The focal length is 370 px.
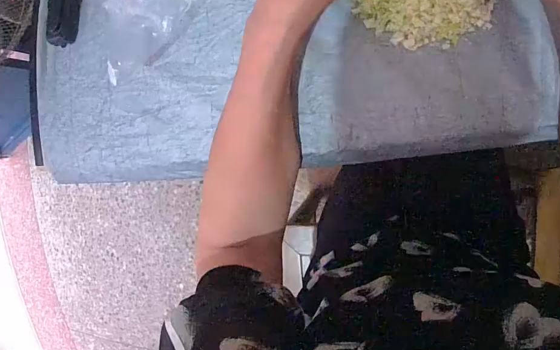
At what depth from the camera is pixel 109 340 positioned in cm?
140.3

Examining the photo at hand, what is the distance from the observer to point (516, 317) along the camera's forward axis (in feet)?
0.797

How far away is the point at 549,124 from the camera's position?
30.0 cm

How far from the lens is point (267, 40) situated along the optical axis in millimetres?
269

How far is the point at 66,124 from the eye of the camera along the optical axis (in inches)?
16.07

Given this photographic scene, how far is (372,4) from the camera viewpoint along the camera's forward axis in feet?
1.002

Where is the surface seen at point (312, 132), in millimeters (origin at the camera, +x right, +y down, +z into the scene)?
(30, -40, 350)

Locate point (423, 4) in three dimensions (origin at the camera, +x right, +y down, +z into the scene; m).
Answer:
(0.126, -0.152, 0.290)

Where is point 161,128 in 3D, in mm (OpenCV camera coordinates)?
(-128, -44, 383)

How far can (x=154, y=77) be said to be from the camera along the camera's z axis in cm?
37.6

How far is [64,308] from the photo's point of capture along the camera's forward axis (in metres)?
1.415

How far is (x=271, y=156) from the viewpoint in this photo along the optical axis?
0.309 metres

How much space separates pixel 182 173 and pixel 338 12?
0.759 feet
